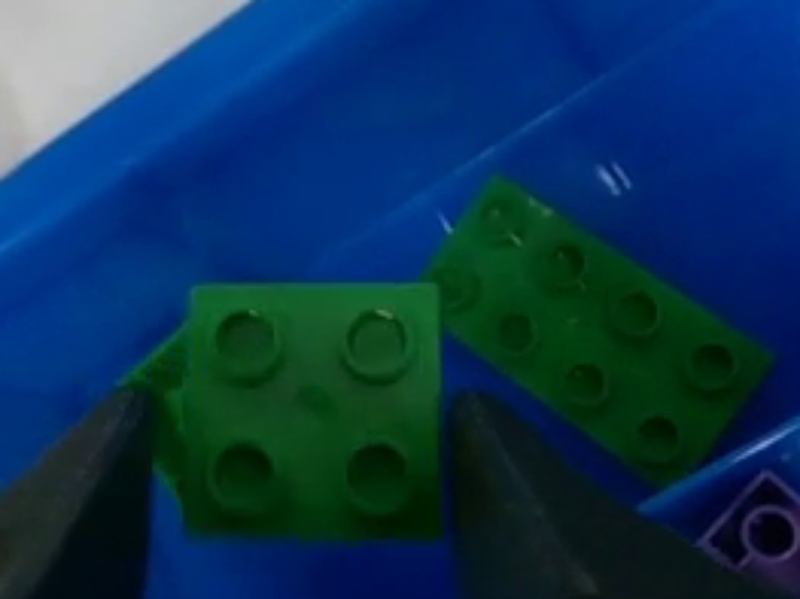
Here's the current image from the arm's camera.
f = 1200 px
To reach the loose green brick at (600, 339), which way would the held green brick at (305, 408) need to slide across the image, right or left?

right

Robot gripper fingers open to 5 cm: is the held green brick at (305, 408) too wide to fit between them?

nope

